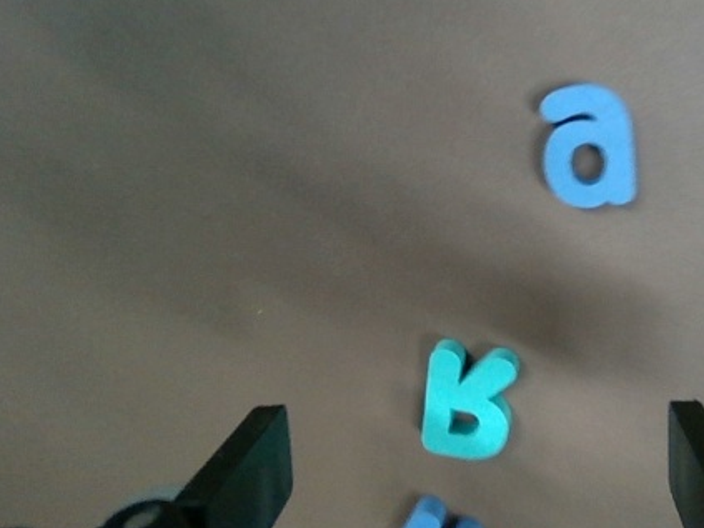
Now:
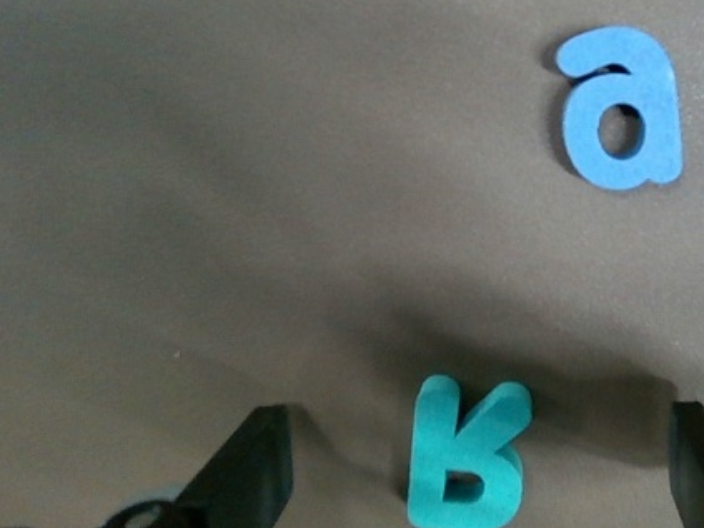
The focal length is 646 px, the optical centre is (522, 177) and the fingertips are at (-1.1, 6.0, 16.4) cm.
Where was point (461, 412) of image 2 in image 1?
[463, 367]
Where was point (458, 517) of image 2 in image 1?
[460, 446]
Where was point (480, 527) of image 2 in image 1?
[476, 454]
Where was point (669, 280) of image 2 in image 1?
[626, 278]
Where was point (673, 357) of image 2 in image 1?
[629, 336]
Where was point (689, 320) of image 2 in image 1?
[642, 310]
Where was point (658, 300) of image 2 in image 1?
[617, 292]
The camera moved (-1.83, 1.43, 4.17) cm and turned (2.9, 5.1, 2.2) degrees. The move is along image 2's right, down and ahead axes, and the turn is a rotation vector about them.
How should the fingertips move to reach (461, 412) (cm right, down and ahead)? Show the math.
In image 1: (463, 367)
Lens distortion: small
Corrected for the turn = (463, 367) rotated by (-2.9, -5.1, -2.2) degrees = (411, 409)
Parallax in x = 411 − 461 = -50 px
Pixels from centre = 411 − 522 = -111 px
Depth = (focal length × move right − pixels from centre × move ahead) ÷ parallax = (646 × (-1.83) − (-111) × 4.17) ÷ (-50) = (-1182.18 − (-462.87)) ÷ (-50) = -719.31 ÷ (-50) = 14.4 cm
Right of the camera = (x − centre x) × depth ÷ focal length = (461 − 522) × 14.4 ÷ 646 = -1.4 cm
Down from the camera = (y − centre y) × depth ÷ focal length = (412 − 177) × 14.4 ÷ 646 = 5.2 cm
Offset = (right, down, depth) − fingertips = (-1.4, 5.2, 14.4) − (-1.1, 6.0, 16.4) = (-0.3, -0.8, -2.0) cm
If I closed now, would that point be between the fingertips? yes
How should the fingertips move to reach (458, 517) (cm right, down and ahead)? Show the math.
In image 1: (460, 446)
Lens distortion: small
Corrected for the turn = (460, 446) rotated by (-2.9, -5.1, -2.2) degrees = (411, 492)
Parallax in x = 411 − 458 = -47 px
Pixels from centre = 411 − 522 = -111 px
Depth = (focal length × move right − pixels from centre × move ahead) ÷ parallax = (646 × (-1.83) − (-111) × 4.17) ÷ (-47) = (-1182.18 − (-462.87)) ÷ (-47) = -719.31 ÷ (-47) = 15.3 cm
Right of the camera = (x − centre x) × depth ÷ focal length = (458 − 522) × 15.3 ÷ 646 = -1.5 cm
Down from the camera = (y − centre y) × depth ÷ focal length = (517 − 177) × 15.3 ÷ 646 = 8.1 cm
Offset = (right, down, depth) − fingertips = (-1.5, 8.1, 15.3) − (-1.1, 6.0, 16.4) = (-0.4, 2.1, -1.1) cm
If I closed now, would that point be between the fingertips? no
